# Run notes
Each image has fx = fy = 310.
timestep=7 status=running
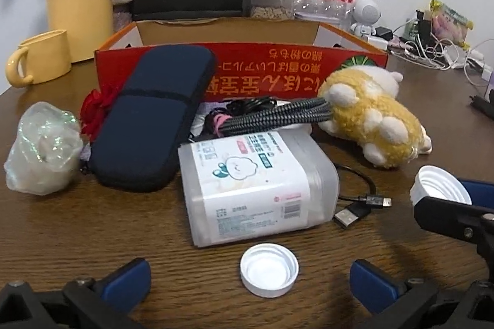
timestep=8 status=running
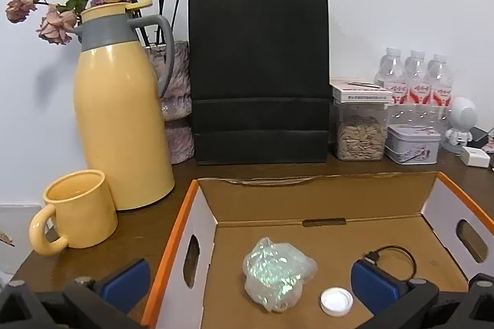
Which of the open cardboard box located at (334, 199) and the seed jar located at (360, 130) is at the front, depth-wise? The open cardboard box
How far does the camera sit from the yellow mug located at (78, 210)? 0.344 m
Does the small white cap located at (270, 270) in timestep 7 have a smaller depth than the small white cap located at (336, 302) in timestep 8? Yes
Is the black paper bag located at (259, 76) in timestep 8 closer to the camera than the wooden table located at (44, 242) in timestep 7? No
